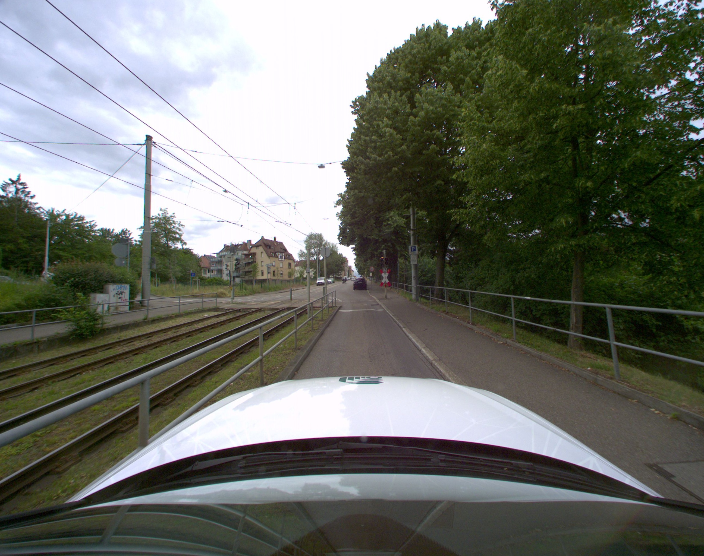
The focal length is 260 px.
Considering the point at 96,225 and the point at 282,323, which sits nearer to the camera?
the point at 282,323

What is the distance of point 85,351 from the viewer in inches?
299

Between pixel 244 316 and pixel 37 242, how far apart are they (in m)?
45.4

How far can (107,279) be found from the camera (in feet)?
41.9

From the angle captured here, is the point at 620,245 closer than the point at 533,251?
Yes

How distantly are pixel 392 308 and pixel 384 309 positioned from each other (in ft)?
1.25

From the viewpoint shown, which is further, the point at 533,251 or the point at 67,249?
the point at 67,249

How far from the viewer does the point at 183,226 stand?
54802 millimetres

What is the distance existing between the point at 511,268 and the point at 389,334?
156 inches

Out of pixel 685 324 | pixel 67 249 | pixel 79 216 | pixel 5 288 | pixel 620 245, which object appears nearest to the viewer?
pixel 620 245

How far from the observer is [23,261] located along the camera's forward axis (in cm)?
3532

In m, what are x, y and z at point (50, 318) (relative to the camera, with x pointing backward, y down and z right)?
(-10.51, 1.66, -12.23)

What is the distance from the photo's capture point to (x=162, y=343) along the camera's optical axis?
8466mm

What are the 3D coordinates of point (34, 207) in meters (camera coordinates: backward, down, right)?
(-40.78, -10.49, -49.84)

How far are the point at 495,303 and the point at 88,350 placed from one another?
11.9 meters

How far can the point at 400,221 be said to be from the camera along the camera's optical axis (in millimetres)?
23885

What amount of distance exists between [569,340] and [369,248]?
20.6 metres

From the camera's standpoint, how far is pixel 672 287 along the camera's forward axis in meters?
4.07

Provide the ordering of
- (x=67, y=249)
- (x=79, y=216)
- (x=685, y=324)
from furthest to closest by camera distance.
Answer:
(x=79, y=216)
(x=67, y=249)
(x=685, y=324)

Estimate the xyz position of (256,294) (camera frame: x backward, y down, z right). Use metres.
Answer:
(-30.52, 2.10, -11.62)

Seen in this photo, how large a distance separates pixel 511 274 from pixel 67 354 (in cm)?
1320

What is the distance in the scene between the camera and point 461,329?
6.97 m

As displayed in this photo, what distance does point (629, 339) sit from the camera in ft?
21.2
